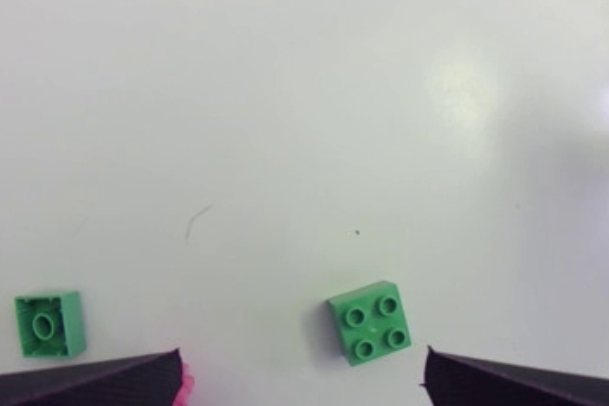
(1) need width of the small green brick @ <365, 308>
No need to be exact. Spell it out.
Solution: three centimetres
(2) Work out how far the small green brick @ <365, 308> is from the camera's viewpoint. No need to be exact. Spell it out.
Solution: eighteen centimetres
